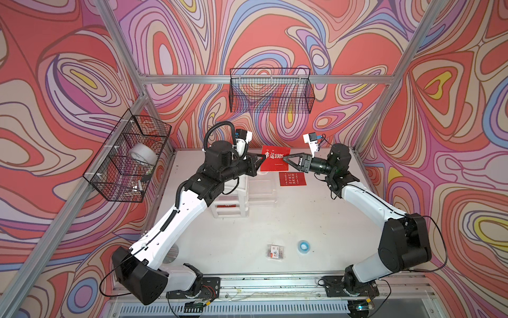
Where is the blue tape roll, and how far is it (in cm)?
(304, 246), 85.1 cm
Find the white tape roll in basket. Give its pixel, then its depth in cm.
(138, 151), 76.7 cm
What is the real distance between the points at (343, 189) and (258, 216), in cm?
45.2
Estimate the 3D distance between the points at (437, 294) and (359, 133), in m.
0.827
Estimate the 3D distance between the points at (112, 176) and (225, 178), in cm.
46.4
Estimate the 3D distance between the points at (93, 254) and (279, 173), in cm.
86.3
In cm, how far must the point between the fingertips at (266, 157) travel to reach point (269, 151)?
2.6
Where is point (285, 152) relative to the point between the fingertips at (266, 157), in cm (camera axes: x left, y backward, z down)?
-8.2, -7.6, -2.3
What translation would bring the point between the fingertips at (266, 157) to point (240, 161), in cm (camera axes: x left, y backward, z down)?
8.5, 8.3, 1.7
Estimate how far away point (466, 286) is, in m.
0.622
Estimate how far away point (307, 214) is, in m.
0.943
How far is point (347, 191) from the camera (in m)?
0.601
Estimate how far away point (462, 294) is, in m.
0.635
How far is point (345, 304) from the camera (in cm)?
71.9
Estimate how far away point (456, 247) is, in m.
0.647
